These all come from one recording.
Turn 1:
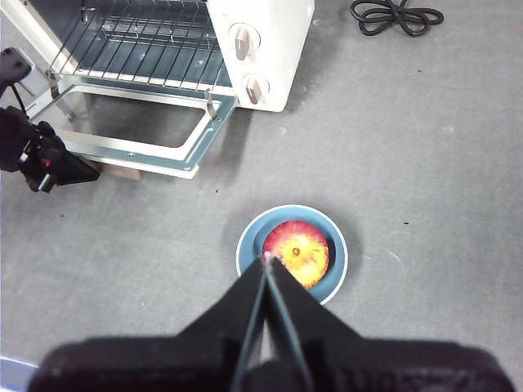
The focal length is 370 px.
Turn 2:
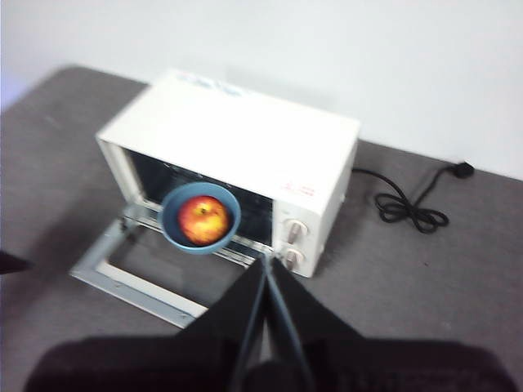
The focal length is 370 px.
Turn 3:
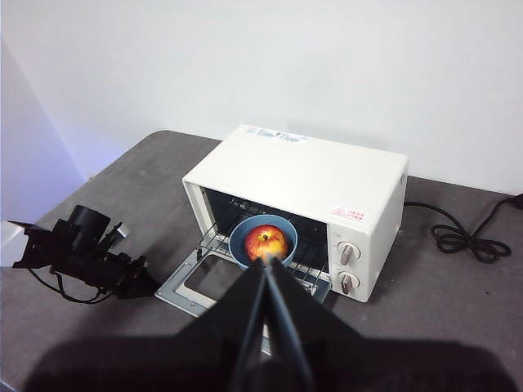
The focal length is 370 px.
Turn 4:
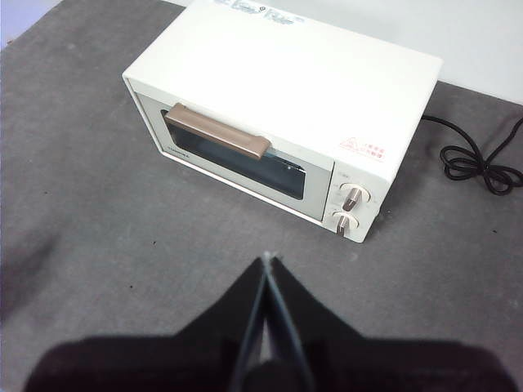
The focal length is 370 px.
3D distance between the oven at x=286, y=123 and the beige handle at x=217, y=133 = 8.3 cm
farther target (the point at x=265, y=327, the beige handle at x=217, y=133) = the beige handle at x=217, y=133
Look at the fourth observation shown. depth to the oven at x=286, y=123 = 42.2 cm
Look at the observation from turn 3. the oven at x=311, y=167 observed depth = 65.4 cm
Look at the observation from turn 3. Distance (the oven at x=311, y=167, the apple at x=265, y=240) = 15.2 cm
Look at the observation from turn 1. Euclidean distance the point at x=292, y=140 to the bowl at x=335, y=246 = 18.0 cm
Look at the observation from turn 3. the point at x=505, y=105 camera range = 70.7 cm
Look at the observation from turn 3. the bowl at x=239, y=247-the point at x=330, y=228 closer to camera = the point at x=330, y=228
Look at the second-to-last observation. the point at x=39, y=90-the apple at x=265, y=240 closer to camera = the apple at x=265, y=240
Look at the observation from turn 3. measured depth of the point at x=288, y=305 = 9.3 cm
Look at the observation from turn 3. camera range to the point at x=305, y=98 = 91.1 cm
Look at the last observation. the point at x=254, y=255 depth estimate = 56.0 cm
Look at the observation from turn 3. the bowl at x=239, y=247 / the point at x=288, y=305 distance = 56.1 cm
